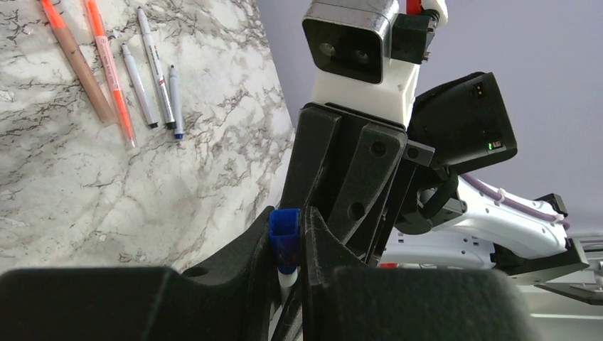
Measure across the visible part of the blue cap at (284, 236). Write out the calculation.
True size ≈ 2.6 cm
Edges: (284, 209), (284, 273)
Apparent size = 273 − 209 = 64 px
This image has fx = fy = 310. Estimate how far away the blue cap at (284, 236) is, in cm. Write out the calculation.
Distance from the camera = focal length × true size / apparent size = 310 × 2.6 / 64 = 12.6 cm
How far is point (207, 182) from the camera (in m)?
0.395
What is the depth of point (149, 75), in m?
0.330
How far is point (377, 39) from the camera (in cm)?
13.7
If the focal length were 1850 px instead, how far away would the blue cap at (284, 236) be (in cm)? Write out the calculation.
Distance from the camera = focal length × true size / apparent size = 1850 × 2.6 / 64 = 75.2 cm
